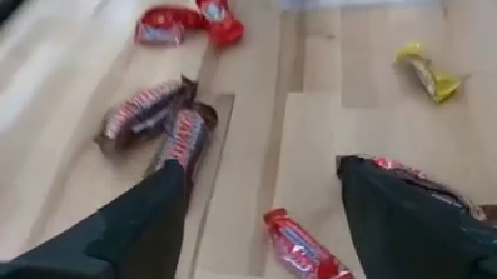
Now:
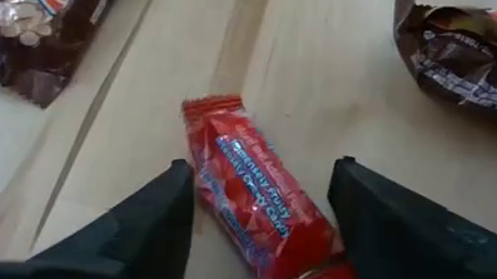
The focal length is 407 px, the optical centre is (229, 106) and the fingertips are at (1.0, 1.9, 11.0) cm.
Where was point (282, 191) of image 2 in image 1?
[313, 246]
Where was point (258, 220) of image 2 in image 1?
[306, 260]
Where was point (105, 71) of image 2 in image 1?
[203, 206]
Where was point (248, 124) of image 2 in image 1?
[291, 220]
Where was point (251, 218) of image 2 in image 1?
[302, 259]
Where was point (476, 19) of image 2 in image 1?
[368, 163]
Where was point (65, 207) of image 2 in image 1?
[204, 274]
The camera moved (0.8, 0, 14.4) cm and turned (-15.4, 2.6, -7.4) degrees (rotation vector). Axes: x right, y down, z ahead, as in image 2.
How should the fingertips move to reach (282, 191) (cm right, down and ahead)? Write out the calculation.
Match in image 1: (313, 246)
Lens distortion: small
Corrected for the turn = (313, 246) rotated by (15.4, -2.6, 7.4) degrees = (279, 139)
Shift in y = 139 - 191 = -52 px
Pixels from centre = 139 - 106 = 33 px
Depth = (focal length · move down - pixels from centre · move ahead) / shift = (407 · 0 - 33 · 14.4) / (-52) = (0 - 475.2) / (-52) = -475.2 / (-52) = 9.1 cm
Right of the camera = (x - centre x) · depth / focal length = (282 - 229) · 9.1 / 407 = 1.2 cm
Down from the camera = (y - centre y) · depth / focal length = (191 - 106) · 9.1 / 407 = 1.9 cm
From the fingertips = (right, down, depth) - fingertips = (1.2, 1.9, 9.1) - (1.0, 1.9, 11.0) = (0.2, 0.0, -1.9) cm
Between the fingers? yes
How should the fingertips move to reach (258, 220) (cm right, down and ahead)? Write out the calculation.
Match in image 1: (306, 260)
Lens distortion: small
Corrected for the turn = (306, 260) rotated by (15.4, -2.6, 7.4) degrees = (271, 150)
Shift in y = 150 - 220 = -70 px
Pixels from centre = 150 - 106 = 44 px
Depth = (focal length · move down - pixels from centre · move ahead) / shift = (407 · 0 - 44 · 14.4) / (-70) = (0 - 633.6) / (-70) = -633.6 / (-70) = 9.1 cm
Right of the camera = (x - centre x) · depth / focal length = (258 - 229) · 9.1 / 407 = 0.6 cm
Down from the camera = (y - centre y) · depth / focal length = (220 - 106) · 9.1 / 407 = 2.5 cm
From the fingertips = (right, down, depth) - fingertips = (0.6, 2.5, 9.1) - (1.0, 1.9, 11.0) = (-0.4, 0.6, -1.9) cm
Between the fingers? yes
